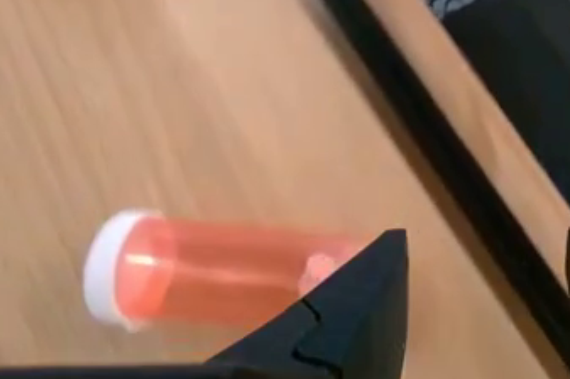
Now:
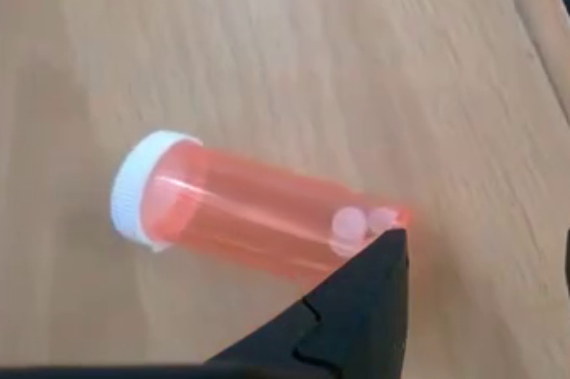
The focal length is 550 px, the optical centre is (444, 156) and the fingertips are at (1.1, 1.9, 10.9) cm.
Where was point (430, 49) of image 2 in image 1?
[277, 94]
